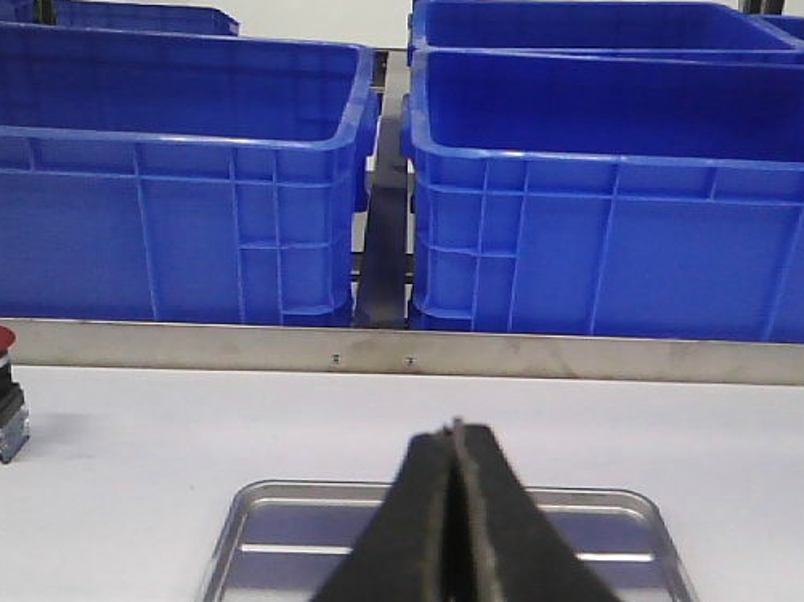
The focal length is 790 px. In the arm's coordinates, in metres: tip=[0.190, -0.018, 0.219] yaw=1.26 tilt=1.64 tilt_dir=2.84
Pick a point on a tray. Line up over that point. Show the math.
Tray: pixel (604, 533)
Where the gripper would land: below the picture
Error right in the picture: about 0.096 m
Error up in the picture: about 0.278 m
Picture right, in the arm's axes = (cos(yaw), sin(yaw)) = (cos(1.26), sin(1.26)) = (0.306, 0.952)
Picture up, in the arm's axes = (-sin(yaw), cos(yaw)) = (-0.952, 0.306)
Move = error right * picture right + error up * picture up = 0.096 * (0.306, 0.952) + 0.278 * (-0.952, 0.306) = (-0.235, 0.176) m
Goal = tip + move = (0.190, -0.018) + (-0.235, 0.176) = (-0.045, 0.158) m
Length of the move = sqrt((-0.235)^2 + 0.176^2) = 0.294 m
Lined up before moving (within 0.02 m)? 0.294 >= 0.02, so no
